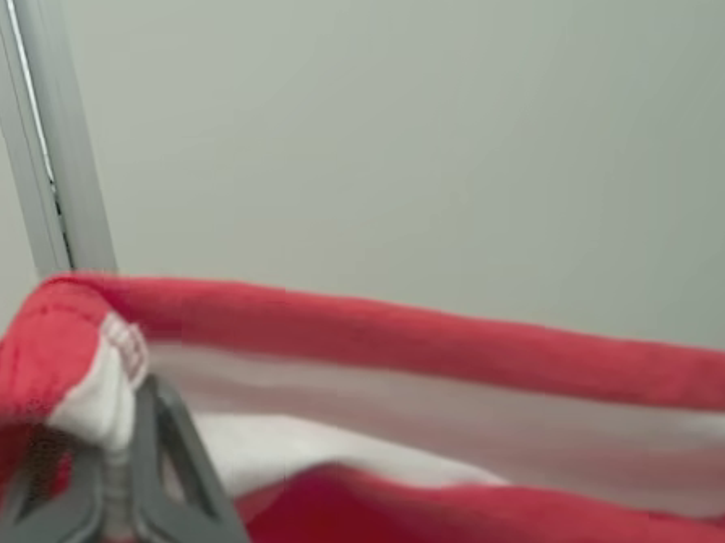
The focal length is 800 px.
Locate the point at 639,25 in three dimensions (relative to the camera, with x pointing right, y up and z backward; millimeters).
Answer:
(311, 286, -1085)

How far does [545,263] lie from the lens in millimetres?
1007

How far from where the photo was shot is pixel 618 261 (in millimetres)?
1083

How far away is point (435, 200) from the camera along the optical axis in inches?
35.53

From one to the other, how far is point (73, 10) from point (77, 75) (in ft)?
0.174

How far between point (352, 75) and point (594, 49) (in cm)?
34.3

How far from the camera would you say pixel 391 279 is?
867mm

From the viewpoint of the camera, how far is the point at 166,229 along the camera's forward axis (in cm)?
70.8

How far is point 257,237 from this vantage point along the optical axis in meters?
0.768

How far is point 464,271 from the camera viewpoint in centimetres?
93.0

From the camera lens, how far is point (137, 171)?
0.690 metres

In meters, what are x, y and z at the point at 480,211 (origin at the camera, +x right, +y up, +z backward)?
(0.120, 0.063, -0.941)

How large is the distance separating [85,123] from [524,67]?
0.516 m

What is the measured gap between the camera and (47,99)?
638mm

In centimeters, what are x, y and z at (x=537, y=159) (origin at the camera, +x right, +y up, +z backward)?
(18.5, 12.2, -99.1)
